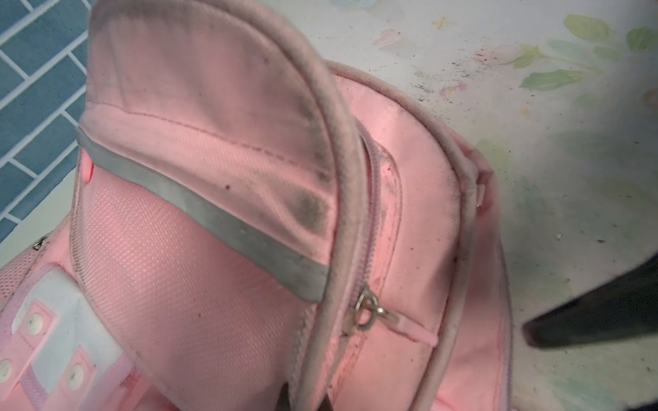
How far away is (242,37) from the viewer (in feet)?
0.244

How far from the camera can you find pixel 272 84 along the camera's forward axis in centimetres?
7.6

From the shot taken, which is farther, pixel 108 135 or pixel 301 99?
pixel 108 135

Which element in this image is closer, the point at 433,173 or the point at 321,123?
the point at 321,123

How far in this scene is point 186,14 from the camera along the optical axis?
0.081 meters

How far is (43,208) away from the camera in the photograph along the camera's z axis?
32.8 cm

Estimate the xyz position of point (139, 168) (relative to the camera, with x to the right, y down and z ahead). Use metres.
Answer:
(-0.084, -0.015, 0.112)

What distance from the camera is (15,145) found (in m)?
0.328

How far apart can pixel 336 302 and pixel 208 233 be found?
5.5cm

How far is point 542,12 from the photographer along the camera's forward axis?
14.24 inches

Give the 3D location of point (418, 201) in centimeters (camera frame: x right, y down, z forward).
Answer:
(4.6, 0.0, 14.6)

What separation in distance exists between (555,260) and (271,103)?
0.744 feet

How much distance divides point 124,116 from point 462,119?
0.285 m

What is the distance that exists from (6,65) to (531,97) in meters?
0.594

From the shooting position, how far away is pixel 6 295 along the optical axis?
189 millimetres

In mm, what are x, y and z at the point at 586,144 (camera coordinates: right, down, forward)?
(212, -45, 255)

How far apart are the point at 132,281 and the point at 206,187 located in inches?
3.11

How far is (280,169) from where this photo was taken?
8.2 centimetres

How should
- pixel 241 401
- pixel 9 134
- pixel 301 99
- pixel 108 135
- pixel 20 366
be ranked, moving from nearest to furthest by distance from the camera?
pixel 301 99, pixel 241 401, pixel 108 135, pixel 20 366, pixel 9 134

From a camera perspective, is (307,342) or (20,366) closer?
(307,342)

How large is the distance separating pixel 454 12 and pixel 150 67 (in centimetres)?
41.3

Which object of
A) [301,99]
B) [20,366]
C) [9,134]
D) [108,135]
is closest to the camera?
[301,99]

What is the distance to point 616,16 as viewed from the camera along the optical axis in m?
0.335
